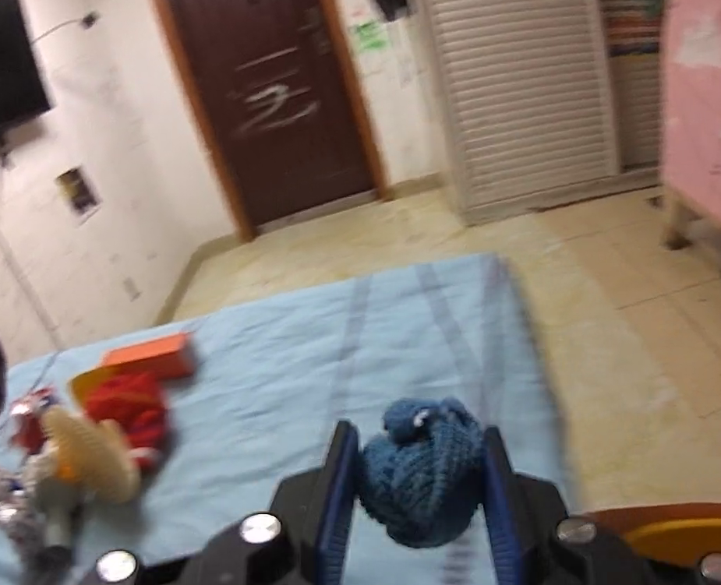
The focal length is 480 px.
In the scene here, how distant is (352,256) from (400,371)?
1910mm

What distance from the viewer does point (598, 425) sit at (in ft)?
3.370

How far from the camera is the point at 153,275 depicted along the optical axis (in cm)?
218.3

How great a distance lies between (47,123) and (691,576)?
6.885 feet

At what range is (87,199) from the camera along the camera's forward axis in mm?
1750

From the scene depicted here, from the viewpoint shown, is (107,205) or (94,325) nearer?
(94,325)

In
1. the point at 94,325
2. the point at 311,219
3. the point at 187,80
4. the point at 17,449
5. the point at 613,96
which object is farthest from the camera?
the point at 311,219

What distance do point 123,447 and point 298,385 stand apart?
0.119 metres

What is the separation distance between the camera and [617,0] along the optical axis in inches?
61.68

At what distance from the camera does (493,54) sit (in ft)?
5.565

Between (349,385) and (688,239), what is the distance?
67.12 inches

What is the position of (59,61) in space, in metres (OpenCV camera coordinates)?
(-1.336, -1.020, 1.614)

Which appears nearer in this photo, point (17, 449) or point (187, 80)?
point (17, 449)

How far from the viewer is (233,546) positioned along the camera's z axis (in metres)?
0.073

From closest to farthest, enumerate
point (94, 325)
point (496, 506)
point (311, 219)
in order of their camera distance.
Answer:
point (496, 506), point (94, 325), point (311, 219)

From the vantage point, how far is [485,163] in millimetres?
1935

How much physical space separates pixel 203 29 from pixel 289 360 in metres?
2.491

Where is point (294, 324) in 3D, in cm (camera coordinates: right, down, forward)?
(-4.9, 2.3, 35.2)

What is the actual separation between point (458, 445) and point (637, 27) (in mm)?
2274

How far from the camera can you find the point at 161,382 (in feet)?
1.139

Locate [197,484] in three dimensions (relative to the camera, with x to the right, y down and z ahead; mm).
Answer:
(-95, 106, 247)

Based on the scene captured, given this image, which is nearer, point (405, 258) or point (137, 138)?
point (405, 258)

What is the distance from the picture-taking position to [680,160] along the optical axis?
127.4 cm
